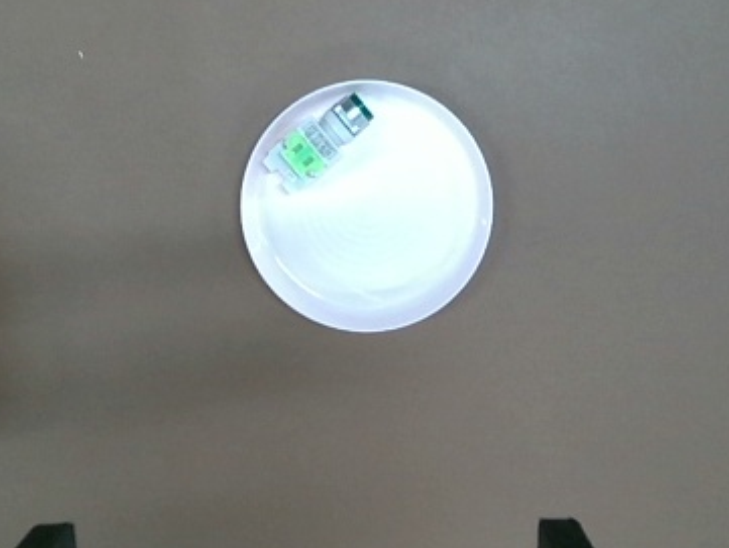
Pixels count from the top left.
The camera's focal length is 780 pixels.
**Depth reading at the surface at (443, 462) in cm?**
62.3 cm

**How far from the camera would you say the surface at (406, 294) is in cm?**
59.3 cm

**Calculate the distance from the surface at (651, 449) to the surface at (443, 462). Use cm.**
16.4 cm

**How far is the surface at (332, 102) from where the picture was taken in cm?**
56.5 cm

